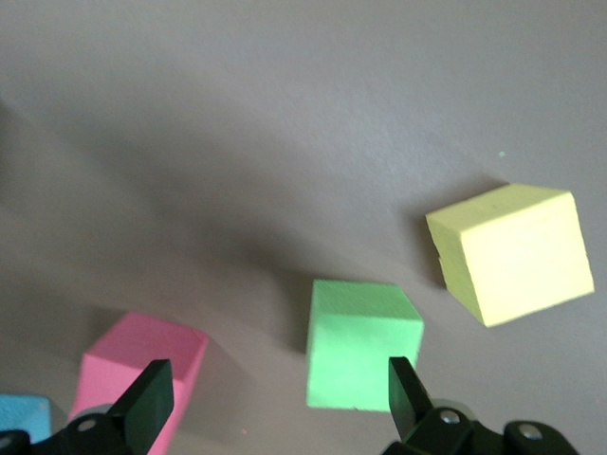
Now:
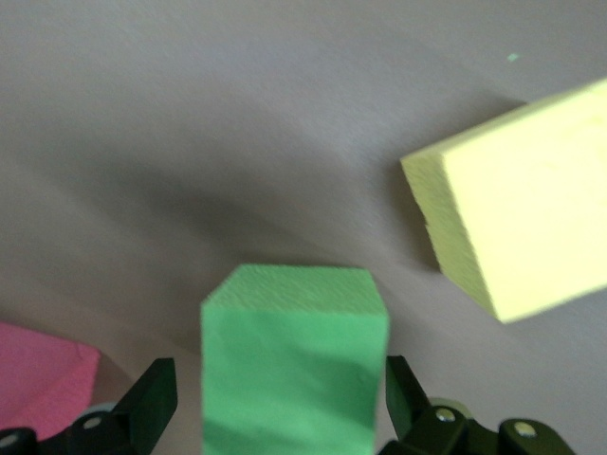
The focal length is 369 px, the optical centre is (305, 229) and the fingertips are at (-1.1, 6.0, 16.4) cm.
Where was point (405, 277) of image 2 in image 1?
[422, 291]
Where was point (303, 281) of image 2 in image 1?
[362, 294]
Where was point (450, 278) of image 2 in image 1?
[453, 294]
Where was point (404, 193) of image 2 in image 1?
[425, 235]
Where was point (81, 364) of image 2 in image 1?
[201, 346]
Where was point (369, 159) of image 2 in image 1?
[402, 210]
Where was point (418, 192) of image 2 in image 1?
[437, 240]
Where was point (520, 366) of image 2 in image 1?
[494, 352]
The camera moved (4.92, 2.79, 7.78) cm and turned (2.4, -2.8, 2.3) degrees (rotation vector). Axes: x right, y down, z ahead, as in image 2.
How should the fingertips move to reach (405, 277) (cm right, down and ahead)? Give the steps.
Match in image 1: (422, 291)
Lens distortion: small
Without the rotation = (422, 291) rotated by (-2.4, 2.8, -2.3) degrees = (446, 303)
Disparity in x = 446 − 405 = 41 px
Pixels from centre = 446 − 305 = 141 px
Depth = (focal length × move right − pixels from centre × move ahead) / disparity = (369 × 4.92 − 141 × 7.78) / 41 = (1815.48 − 1096.98) / 41 = 718.5 / 41 = 17.5 cm
Right of the camera = (x − centre x) × depth / focal length = (405 − 305) × 17.5 / 369 = 4.7 cm
Down from the camera = (y − centre y) × depth / focal length = (277 − 229) × 17.5 / 369 = 2.3 cm
Offset = (right, down, depth) − fingertips = (4.7, 2.3, 17.5) − (-1.1, 6.0, 16.4) = (5.8, -3.7, 1.1) cm
Between the fingers? no
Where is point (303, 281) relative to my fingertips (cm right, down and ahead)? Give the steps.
Match in image 1: (362, 294)
Lens distortion: small
Without the rotation = (362, 294) rotated by (-2.4, 2.8, -2.3) degrees = (384, 308)
Disparity in x = 384 − 303 = 81 px
Pixels from centre = 384 − 305 = 79 px
Depth = (focal length × move right − pixels from centre × move ahead) / disparity = (369 × 4.92 − 79 × 7.78) / 81 = (1815.48 − 614.62) / 81 = 1200.86 / 81 = 14.8 cm
Right of the camera = (x − centre x) × depth / focal length = (303 − 305) × 14.8 / 369 = -0.1 cm
Down from the camera = (y − centre y) × depth / focal length = (281 − 229) × 14.8 / 369 = 2.1 cm
Offset = (right, down, depth) − fingertips = (-0.1, 2.1, 14.8) − (-1.1, 6.0, 16.4) = (1.0, -3.9, -1.6) cm
Between the fingers? no
